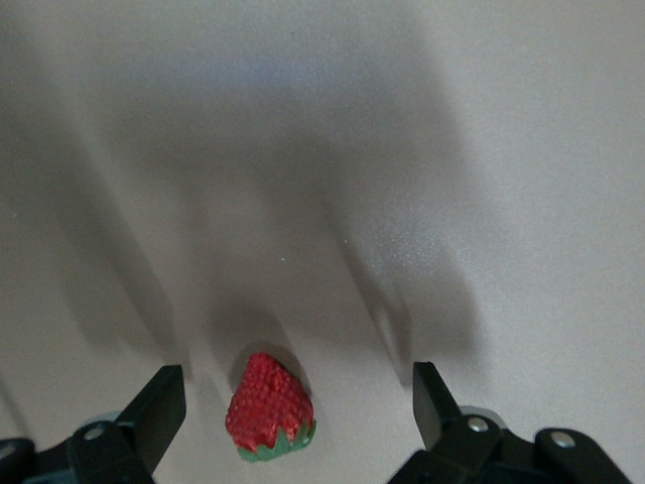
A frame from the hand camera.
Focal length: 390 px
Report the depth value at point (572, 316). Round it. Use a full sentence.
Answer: From the look of it, point (572, 316) is 15 cm from the camera.
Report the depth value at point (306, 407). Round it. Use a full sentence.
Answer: From the look of it, point (306, 407) is 15 cm from the camera.
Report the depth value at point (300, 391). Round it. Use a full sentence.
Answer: From the look of it, point (300, 391) is 15 cm from the camera.
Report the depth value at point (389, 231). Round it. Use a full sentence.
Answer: From the look of it, point (389, 231) is 15 cm from the camera.
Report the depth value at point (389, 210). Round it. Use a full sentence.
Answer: From the look of it, point (389, 210) is 15 cm from the camera.
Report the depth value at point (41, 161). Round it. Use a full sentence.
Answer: From the look of it, point (41, 161) is 15 cm from the camera.
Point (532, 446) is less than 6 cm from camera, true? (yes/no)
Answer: no
